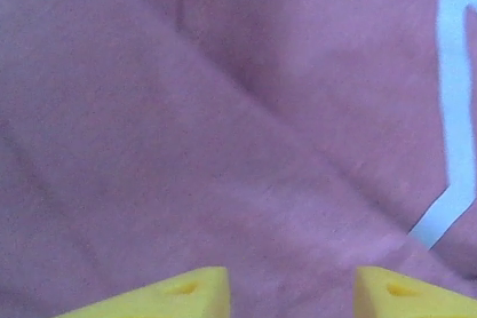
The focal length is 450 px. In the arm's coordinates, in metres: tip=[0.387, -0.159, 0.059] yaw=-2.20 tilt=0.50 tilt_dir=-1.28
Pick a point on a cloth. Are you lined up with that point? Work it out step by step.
Cloth: at (295, 68)
Spot straight below the gripper: (247, 236)
Error right in the image ~ 0.015 m
Error up in the image ~ 0.049 m
Image right, in the arm's axes = (cos(yaw), sin(yaw)) = (cos(-2.20), sin(-2.20)) = (-0.589, -0.808)
Image up, in the arm's axes = (-sin(yaw), cos(yaw)) = (0.808, -0.589)
Move = error right * image right + error up * image up = 0.015 * (-0.589, -0.808) + 0.049 * (0.808, -0.589) = (0.031, -0.041) m
New position = tip + move = (0.387, -0.159) + (0.031, -0.041) = (0.418, -0.200) m
Length of the move = sqrt(0.031**2 + (-0.041)**2) = 0.051 m
Lined up (within 0.02 m)? 0.051 >= 0.02, so no
